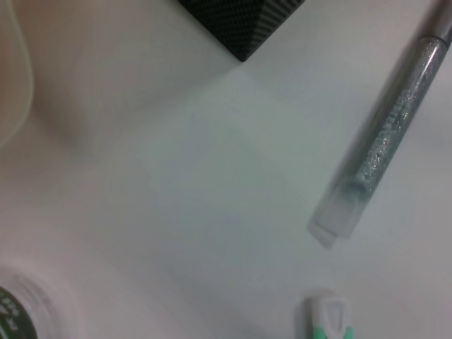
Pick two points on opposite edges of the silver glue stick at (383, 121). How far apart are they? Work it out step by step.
Physical size ~ 1.7 cm
Edges: (371, 114), (404, 133)
Apparent size = sqrt((404 - 371)**2 + (133 - 114)**2) = 38 px
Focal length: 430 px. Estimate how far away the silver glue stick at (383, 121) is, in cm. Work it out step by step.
Distance = focal length * physical size / apparent size = 430 * 1.7 / 38 = 19.2 cm
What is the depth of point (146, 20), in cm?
20.0
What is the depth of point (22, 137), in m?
0.19
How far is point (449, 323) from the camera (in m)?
0.19
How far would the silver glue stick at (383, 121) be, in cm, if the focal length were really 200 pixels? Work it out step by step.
Distance = focal length * physical size / apparent size = 200 * 1.7 / 38 = 8.9 cm
